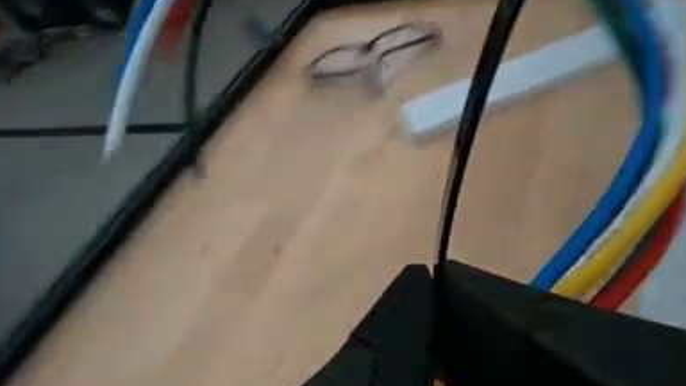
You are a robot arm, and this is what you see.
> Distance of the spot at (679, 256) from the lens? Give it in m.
around 0.320 metres
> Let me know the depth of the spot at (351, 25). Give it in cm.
around 69.6 centimetres
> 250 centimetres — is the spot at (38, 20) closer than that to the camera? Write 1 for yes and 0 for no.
0
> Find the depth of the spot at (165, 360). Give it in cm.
around 40.9 centimetres
